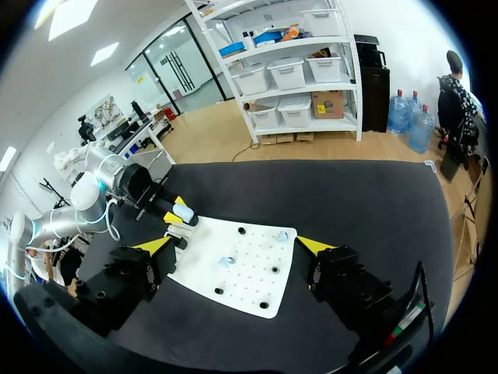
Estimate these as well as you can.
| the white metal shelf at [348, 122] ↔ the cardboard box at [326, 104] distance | 29 cm |
